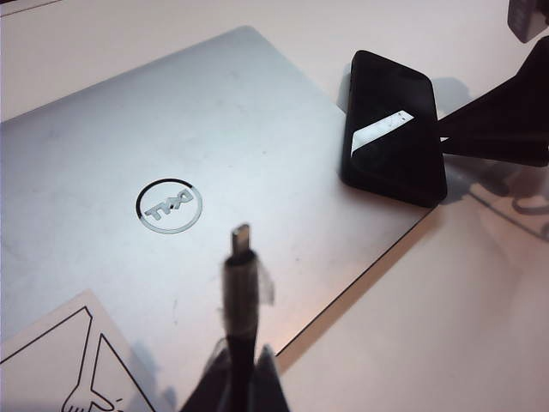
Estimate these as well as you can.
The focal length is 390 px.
fingertips to the plug at pixel 243,236 along approach axis = 143 mm
L/R of the plug at pixel 243,236 w.r.t. gripper = left
